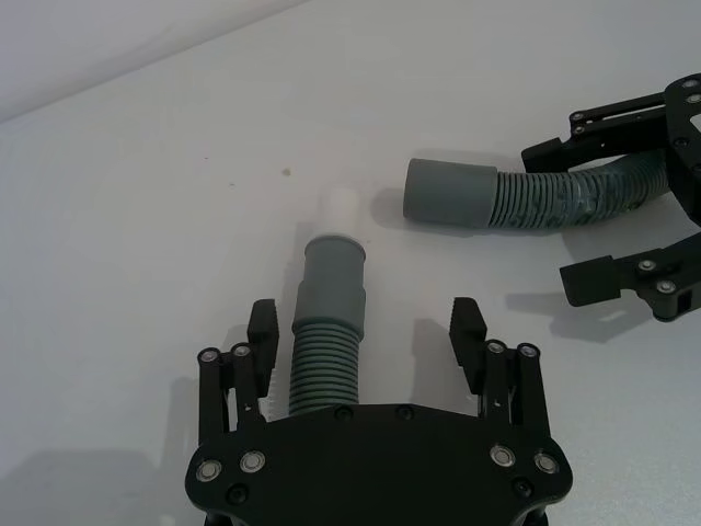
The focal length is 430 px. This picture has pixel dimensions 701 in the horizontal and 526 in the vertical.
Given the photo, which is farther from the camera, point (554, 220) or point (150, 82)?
point (150, 82)

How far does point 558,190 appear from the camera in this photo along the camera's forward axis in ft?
0.581

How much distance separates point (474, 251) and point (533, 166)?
0.046 m

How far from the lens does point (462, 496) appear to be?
86 mm

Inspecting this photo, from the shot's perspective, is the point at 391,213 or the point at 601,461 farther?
the point at 391,213

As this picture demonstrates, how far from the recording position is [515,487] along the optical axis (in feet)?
0.293

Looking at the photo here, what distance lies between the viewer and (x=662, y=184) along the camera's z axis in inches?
7.04

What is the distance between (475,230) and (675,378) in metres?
0.095

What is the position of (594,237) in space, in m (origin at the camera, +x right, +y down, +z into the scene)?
(0.113, -0.013, 0.197)

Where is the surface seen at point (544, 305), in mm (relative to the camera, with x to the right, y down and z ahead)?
(80, 17, 176)

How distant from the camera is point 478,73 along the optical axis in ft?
0.921

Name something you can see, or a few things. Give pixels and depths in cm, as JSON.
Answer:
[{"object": "pipe", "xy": [324, 367], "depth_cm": 14.1}]

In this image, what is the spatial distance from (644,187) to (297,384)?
16.1 cm

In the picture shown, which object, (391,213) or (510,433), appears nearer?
(510,433)

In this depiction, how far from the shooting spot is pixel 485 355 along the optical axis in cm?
13.6

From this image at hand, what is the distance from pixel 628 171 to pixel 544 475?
140 mm

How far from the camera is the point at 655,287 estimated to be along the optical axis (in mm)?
129

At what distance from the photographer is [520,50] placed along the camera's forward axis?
30.4 centimetres
